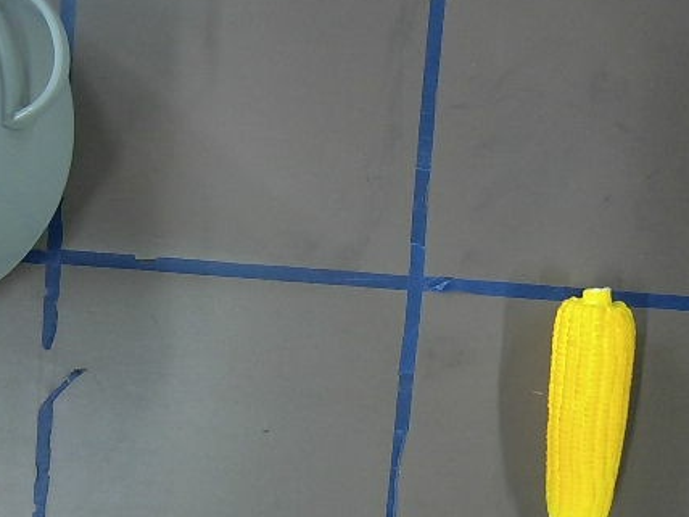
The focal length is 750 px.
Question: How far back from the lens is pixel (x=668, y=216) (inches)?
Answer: I'd estimate 19.5 in.

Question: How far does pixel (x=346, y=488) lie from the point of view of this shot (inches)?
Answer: The depth is 19.9 in.

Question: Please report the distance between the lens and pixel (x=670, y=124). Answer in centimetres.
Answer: 49.3 cm, roughly.

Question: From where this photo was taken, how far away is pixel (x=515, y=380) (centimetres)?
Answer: 50.2 cm, roughly.

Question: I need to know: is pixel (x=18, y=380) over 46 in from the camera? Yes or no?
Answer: No.

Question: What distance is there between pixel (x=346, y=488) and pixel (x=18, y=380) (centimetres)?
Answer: About 23.4 cm, straight-line.

